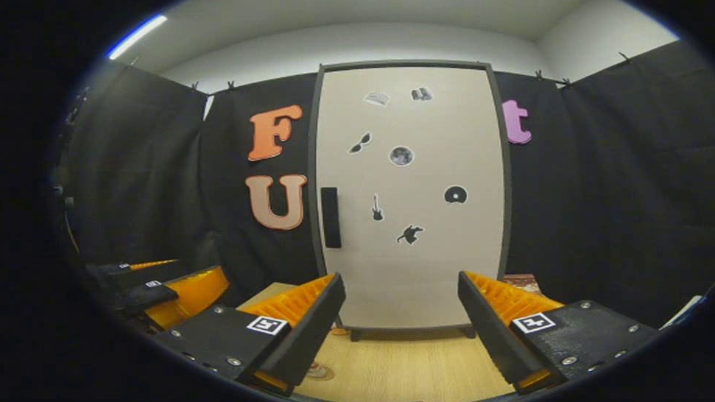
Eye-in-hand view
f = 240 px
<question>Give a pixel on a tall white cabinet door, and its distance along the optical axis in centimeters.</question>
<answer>[409, 210], 43.2 cm</answer>
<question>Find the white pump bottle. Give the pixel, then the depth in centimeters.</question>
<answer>white pump bottle not found</answer>
